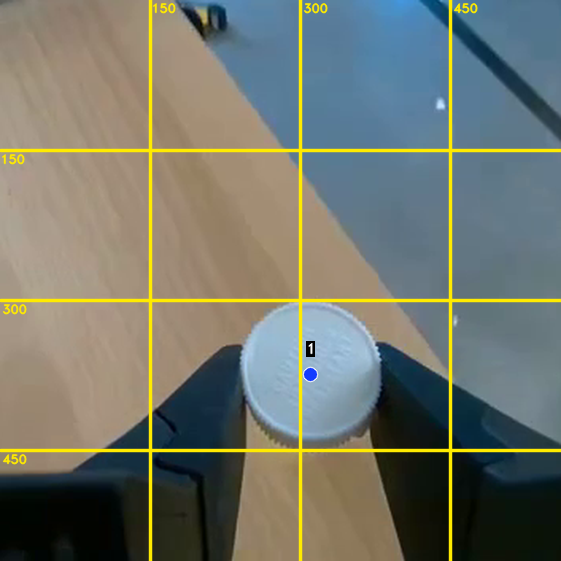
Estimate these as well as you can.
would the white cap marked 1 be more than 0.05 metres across No
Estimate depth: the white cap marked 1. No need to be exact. 0.09 metres
